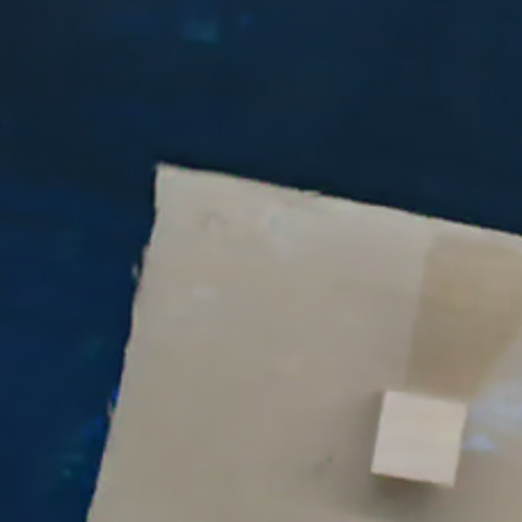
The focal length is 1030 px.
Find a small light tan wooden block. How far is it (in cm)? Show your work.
Pixel: (420, 429)
Endpoints: (377, 431), (461, 445)
Span in pixels = √((461 − 377)² + (445 − 431)²) = 85 px
True span ≈ 3.0 cm
Distance = focal length × true span / span in pixels = 1030 × 3.0 / 85 = 36.4 cm
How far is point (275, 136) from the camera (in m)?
0.40
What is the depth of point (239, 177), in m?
0.40
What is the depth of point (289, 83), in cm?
40.1
